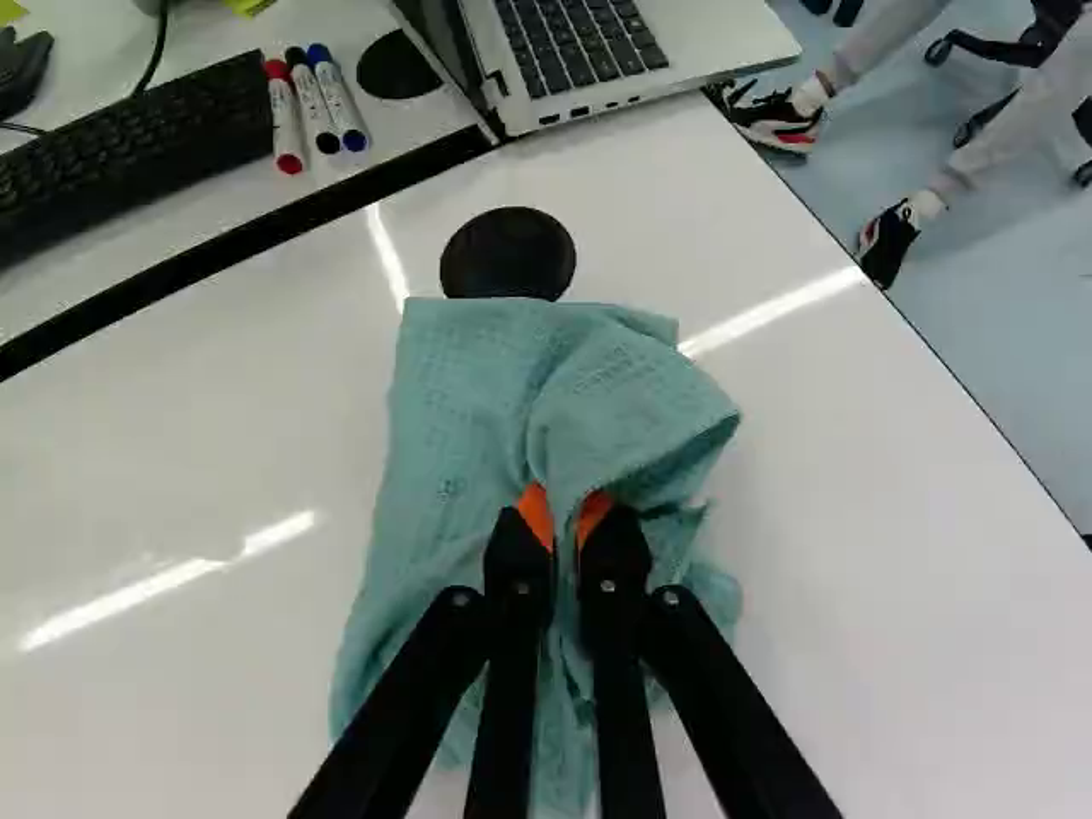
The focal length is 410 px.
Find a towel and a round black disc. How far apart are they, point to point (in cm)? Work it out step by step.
Towel: at (463, 429), depth ≈ 19.0 cm
Round black disc: at (509, 255), depth ≈ 27.0 cm
Difference in the image plane ≈ 11.5 cm
Depth difference = 27.0 - 19.0 = 8.0 cm
Distance = sqrt(difference in the image plane^2 + depth difference^2) = sqrt(11.5^2 + 8.0^2) = 14.0 cm
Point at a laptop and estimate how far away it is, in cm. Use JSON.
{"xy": [589, 52], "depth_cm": 29.8}
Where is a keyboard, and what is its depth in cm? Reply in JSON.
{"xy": [139, 152], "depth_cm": 28.9}
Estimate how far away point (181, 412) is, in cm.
25.1
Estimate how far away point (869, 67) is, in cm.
110.2
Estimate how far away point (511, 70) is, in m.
0.30
